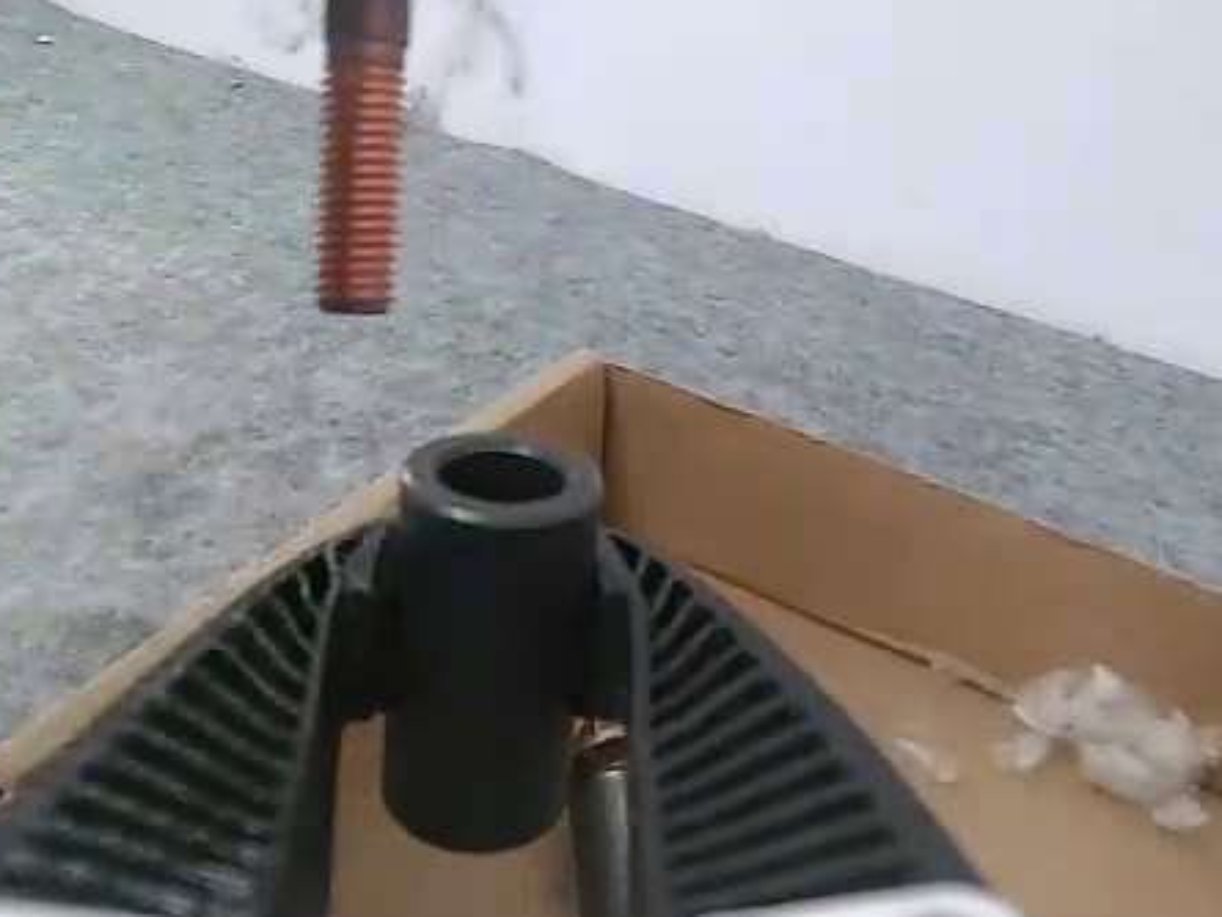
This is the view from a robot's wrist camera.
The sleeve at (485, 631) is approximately 1.9cm in width.
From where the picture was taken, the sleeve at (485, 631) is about 11.2cm away.
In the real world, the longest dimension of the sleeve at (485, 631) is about 4.0cm.
